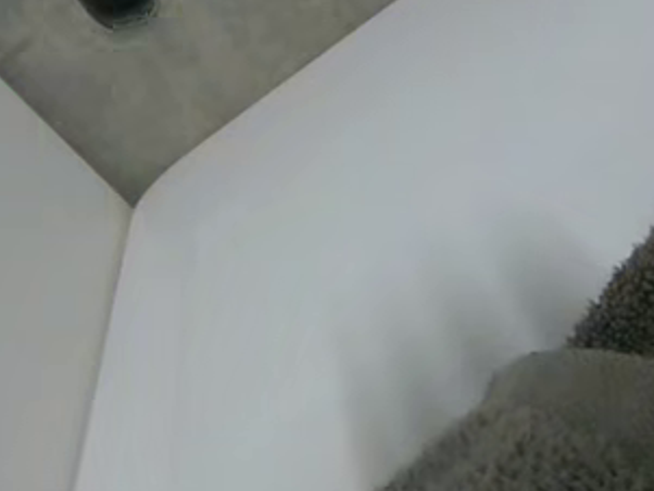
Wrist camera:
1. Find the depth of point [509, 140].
0.396m.
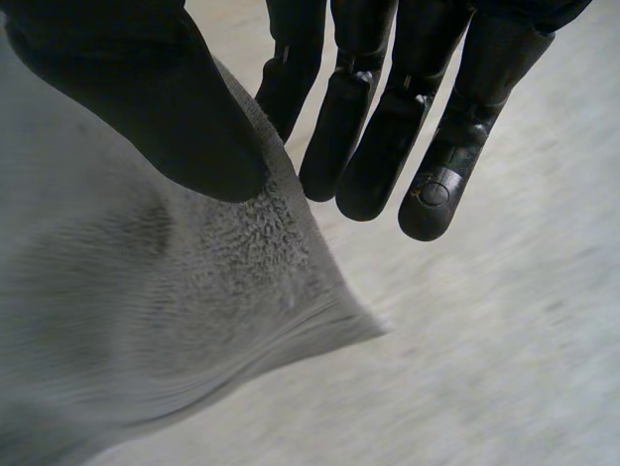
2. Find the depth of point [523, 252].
0.667m.
